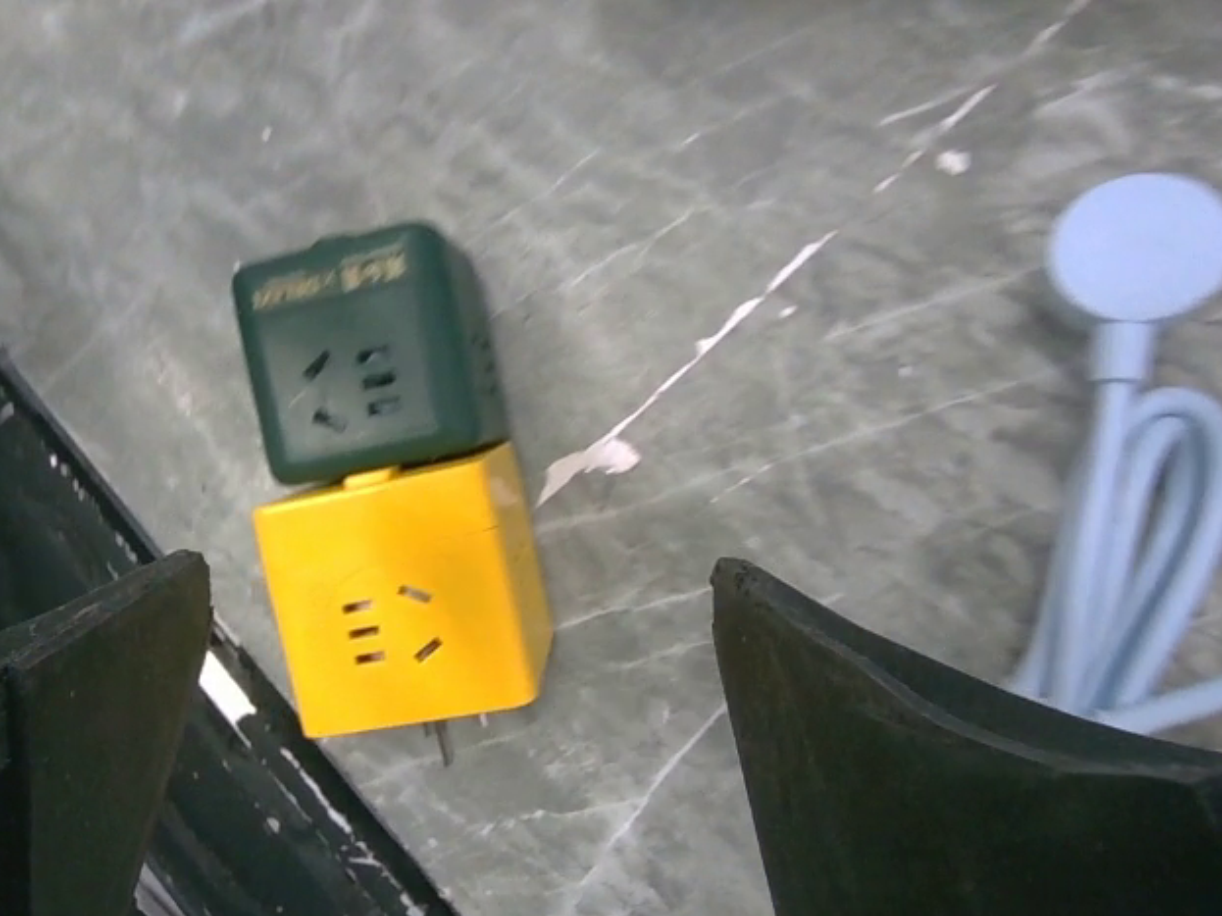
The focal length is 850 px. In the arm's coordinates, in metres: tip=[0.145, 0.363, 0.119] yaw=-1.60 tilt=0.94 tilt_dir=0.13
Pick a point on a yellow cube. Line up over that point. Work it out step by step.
Yellow cube: at (397, 550)
Going straight down, the gripper lands at: (515, 558)
Offset right in the picture ≈ -0.026 m
Offset up in the picture ≈ 0.002 m
Picture right, in the arm's axes = (cos(yaw), sin(yaw)) = (cos(-1.60), sin(-1.60)) = (-0.029, -1.000)
Picture up, in the arm's axes = (-sin(yaw), cos(yaw)) = (1.000, -0.029)
Move = offset right × picture right + offset up × picture up = -0.026 × (-0.029, -1.000) + 0.002 × (1.000, -0.029) = (0.003, 0.026) m
Target = tip + move = (0.145, 0.363) + (0.003, 0.026) = (0.148, 0.389) m
Distance to move = √(0.003² + 0.026²) = 0.026 m
Lined up to begin with (within 0.02 m)? 0.026 ≥ 0.02, so no
